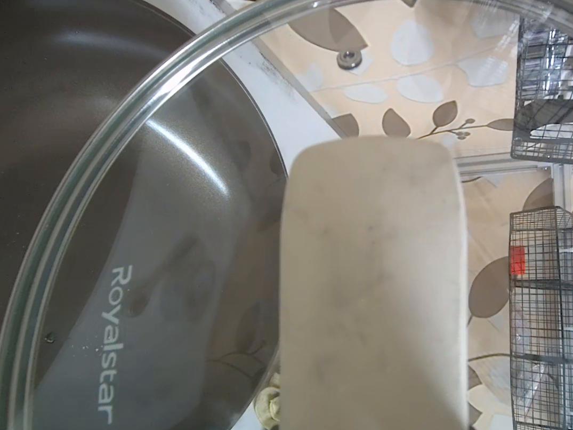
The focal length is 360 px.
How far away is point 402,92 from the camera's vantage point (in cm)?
58.3

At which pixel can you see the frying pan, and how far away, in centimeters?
(1, 173), 27.5 centimeters

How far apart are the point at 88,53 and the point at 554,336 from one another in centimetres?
74.6

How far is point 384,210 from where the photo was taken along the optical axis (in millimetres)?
74

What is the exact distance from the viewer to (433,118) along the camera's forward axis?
24.84 inches

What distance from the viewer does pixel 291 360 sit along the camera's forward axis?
0.071 m

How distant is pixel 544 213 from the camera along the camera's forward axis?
0.616 metres

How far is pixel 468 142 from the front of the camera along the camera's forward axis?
2.243 feet

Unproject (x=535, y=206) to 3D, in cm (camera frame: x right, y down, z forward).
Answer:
(52.7, -2.0, 66.1)

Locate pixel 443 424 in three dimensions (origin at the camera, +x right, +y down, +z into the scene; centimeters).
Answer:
(3.1, 3.8, 6.2)

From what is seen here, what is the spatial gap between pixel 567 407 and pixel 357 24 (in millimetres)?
692

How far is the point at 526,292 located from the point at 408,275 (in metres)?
0.701

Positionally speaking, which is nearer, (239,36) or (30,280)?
(30,280)

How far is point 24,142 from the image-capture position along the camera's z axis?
0.279 m

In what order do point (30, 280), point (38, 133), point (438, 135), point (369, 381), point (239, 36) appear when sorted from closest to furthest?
point (369, 381) < point (30, 280) < point (239, 36) < point (38, 133) < point (438, 135)

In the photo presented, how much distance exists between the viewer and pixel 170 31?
0.287 meters

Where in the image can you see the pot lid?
[206,233]

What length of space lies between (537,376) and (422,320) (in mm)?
710

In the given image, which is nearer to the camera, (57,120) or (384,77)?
(57,120)
